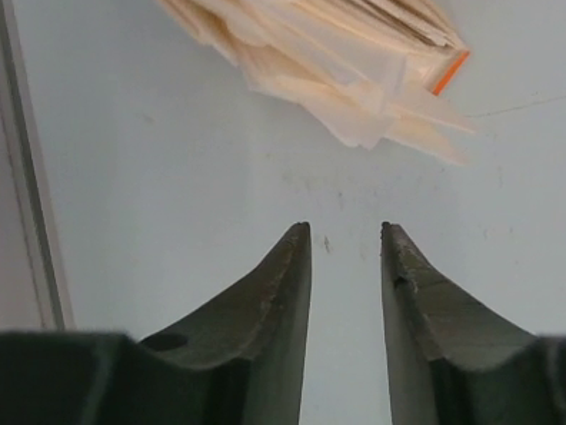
Give the depth of the loose pale leaf at pixel (383,116) relative to the camera. Reply in plain English. Maybe 211 millimetres.
Work out which of point (176,16) and point (382,182) is closer to the camera. Reply in plain English. Point (176,16).
Say the depth of point (299,262). Reply in plain English. About 119 millimetres.
In terms of distance from the camera, does point (50,221) exceed point (260,79)? True or false? true
How far is point (382,182) located from the loose pale leaf at pixel (383,116)? Reply in plain English. Just about 110 millimetres.
Let me know the depth of point (27,183). Reply in plain English. Approximately 386 millimetres.
i need the depth for point (17,128)
Reply in plain English. The camera is 380 millimetres from point (17,128).
